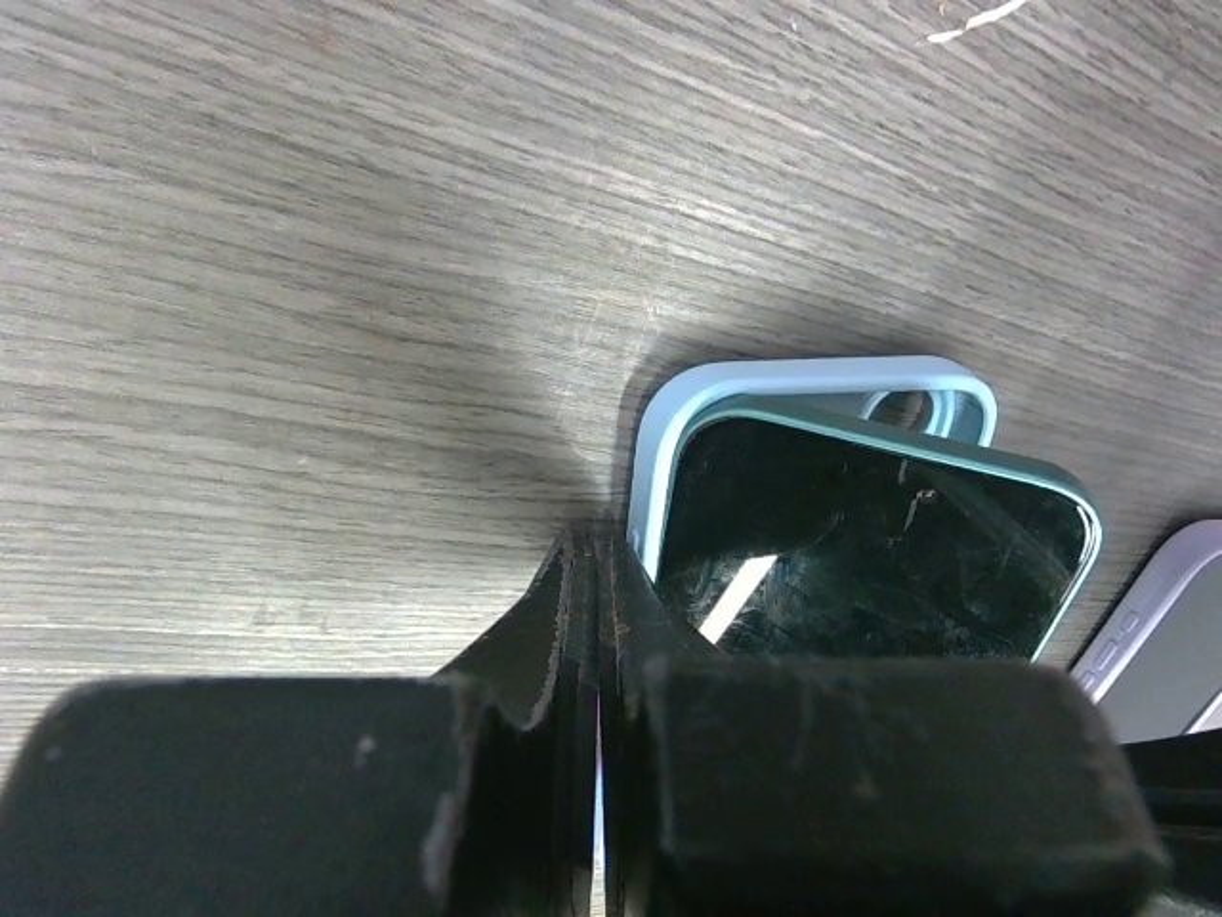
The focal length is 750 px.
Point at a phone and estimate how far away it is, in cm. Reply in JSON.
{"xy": [825, 533], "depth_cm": 13.7}
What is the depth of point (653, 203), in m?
0.120
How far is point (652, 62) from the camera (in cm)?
10.9
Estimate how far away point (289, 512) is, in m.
0.127
